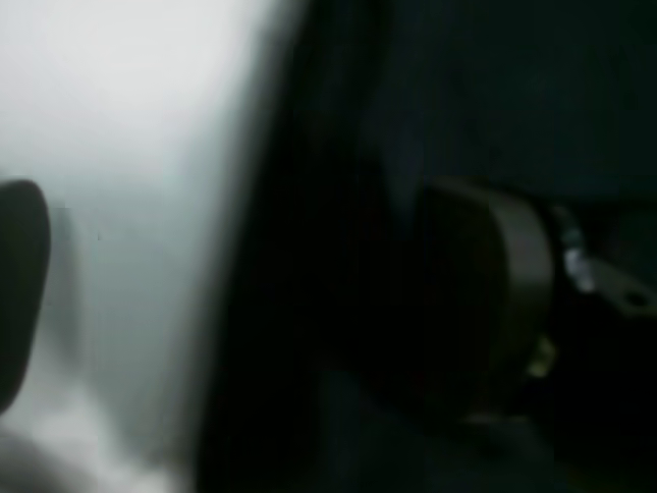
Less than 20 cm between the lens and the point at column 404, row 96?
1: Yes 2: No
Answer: 1
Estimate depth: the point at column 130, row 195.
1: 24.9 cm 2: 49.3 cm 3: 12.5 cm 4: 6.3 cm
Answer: 3
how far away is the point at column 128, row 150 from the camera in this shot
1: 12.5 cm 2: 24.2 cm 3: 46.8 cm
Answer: 1
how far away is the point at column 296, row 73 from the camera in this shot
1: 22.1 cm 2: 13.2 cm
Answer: 2
